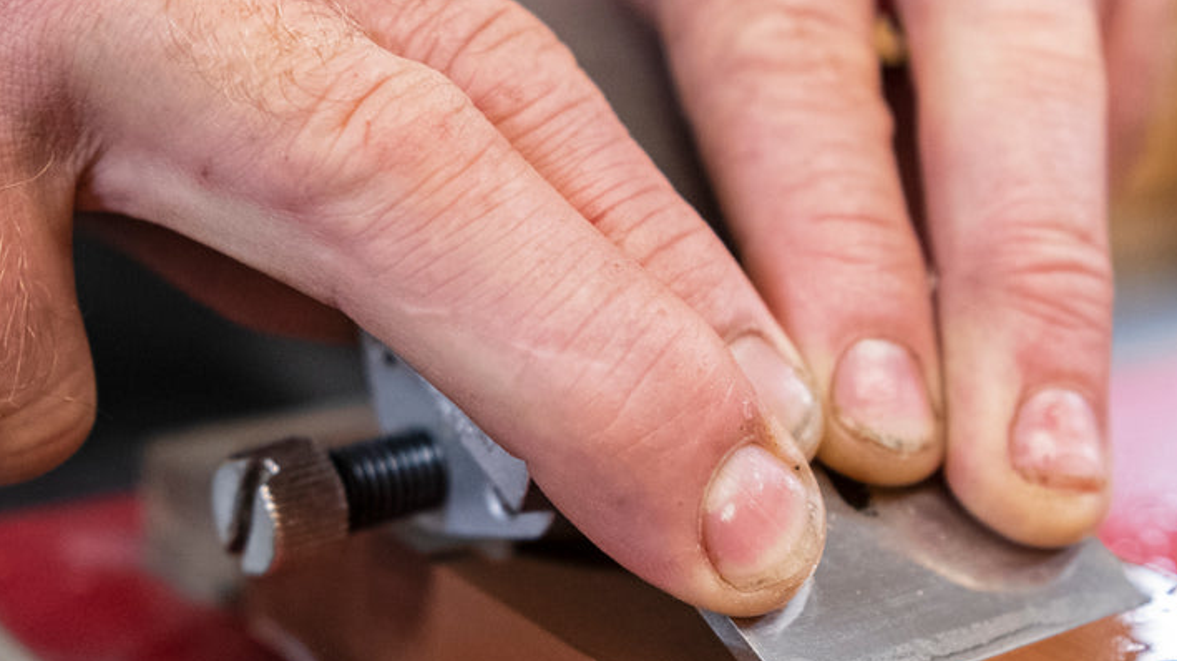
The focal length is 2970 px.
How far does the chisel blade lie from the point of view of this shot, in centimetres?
approximately 30.3 centimetres
